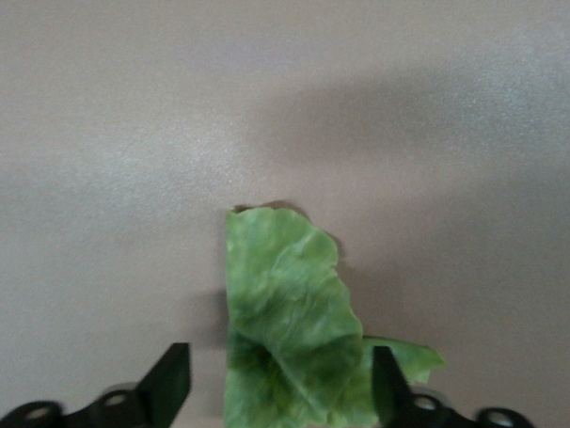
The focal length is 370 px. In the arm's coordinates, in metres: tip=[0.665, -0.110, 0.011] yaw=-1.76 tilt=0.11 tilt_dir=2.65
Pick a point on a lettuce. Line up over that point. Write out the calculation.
Lettuce: at (287, 329)
Where the gripper would land: (281, 367)
Offset right in the image ≈ 0.004 m
Offset up in the image ≈ 0.018 m
Image right, in the arm's axes = (cos(yaw), sin(yaw)) = (cos(-1.76), sin(-1.76)) = (-0.188, -0.982)
Image up, in the arm's axes = (-sin(yaw), cos(yaw)) = (0.982, -0.188)
Move = offset right × image right + offset up × image up = 0.004 × (-0.188, -0.982) + 0.018 × (0.982, -0.188) = (0.017, -0.007) m
Target = tip + move = (0.665, -0.110) + (0.017, -0.007) = (0.682, -0.117) m
Length of the move = √(0.017² + (-0.007)²) = 0.018 m
Lined up before the move (within 0.02 m)? 0.018 < 0.02, so yes
